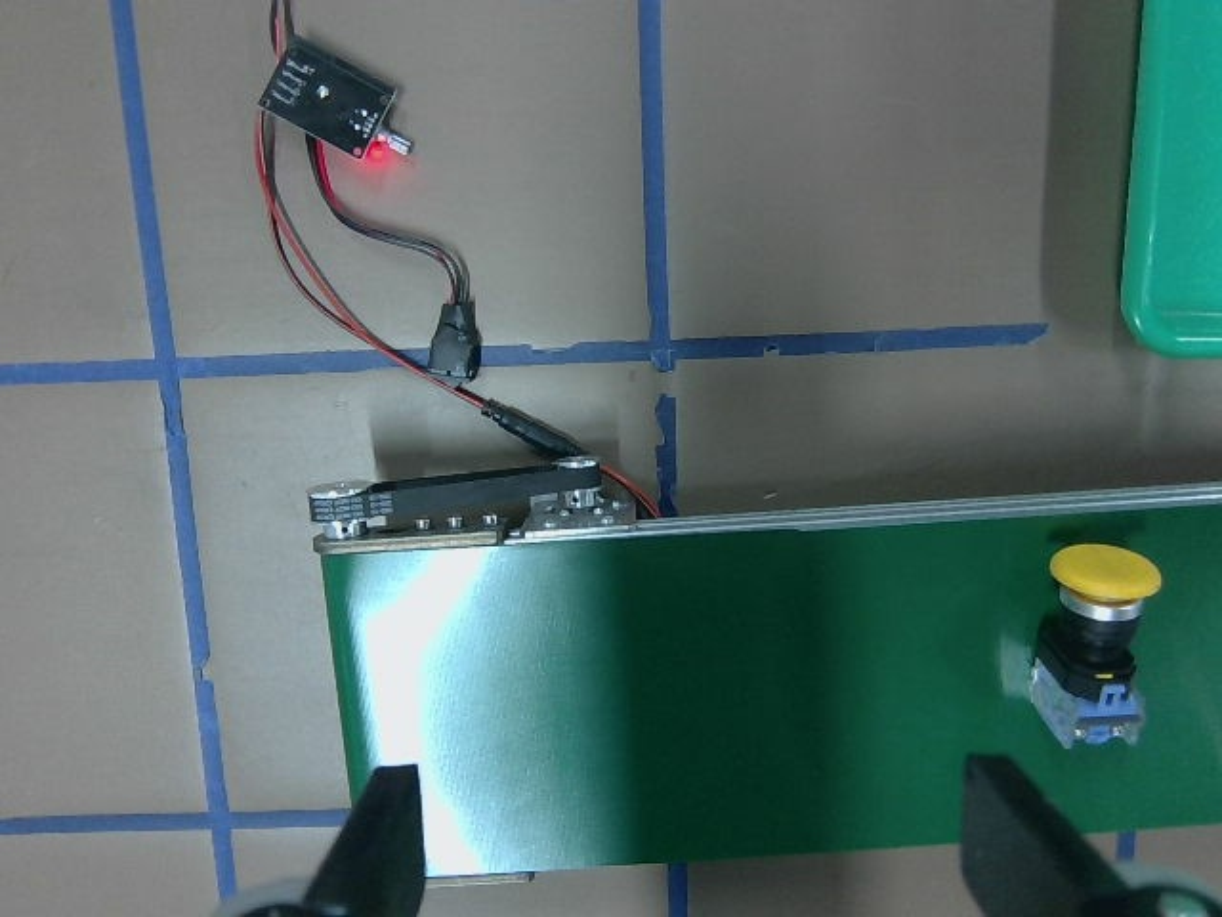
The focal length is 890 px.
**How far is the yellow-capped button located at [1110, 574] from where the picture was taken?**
0.356m

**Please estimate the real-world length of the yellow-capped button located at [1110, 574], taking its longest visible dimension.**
0.041m

